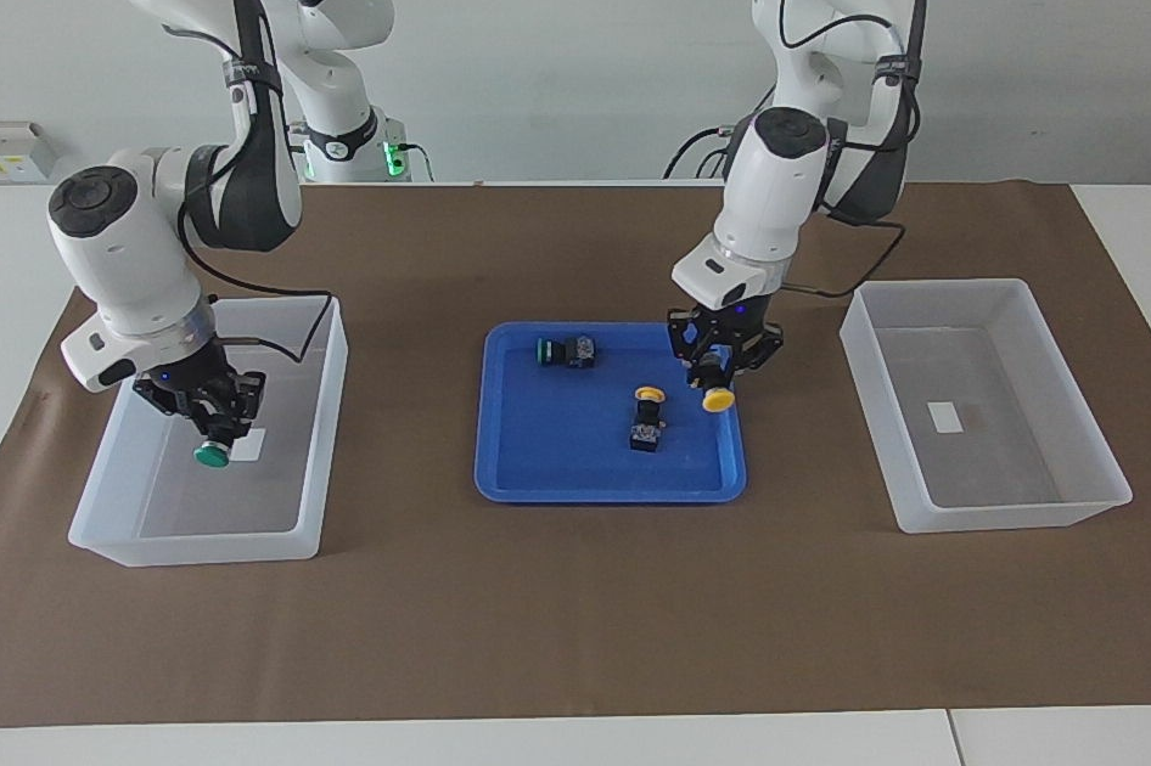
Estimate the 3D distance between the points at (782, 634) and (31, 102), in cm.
202.6
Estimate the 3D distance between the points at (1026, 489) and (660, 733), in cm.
55.4
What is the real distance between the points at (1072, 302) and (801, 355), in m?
0.442
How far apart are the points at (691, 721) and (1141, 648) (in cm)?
52.1
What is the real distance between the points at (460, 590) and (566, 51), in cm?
132.2
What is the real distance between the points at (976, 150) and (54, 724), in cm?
227.0
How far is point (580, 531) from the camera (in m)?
0.899
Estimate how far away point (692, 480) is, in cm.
94.0
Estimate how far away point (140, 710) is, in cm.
77.4
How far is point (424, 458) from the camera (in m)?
0.949
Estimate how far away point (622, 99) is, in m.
1.879
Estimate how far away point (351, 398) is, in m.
0.997
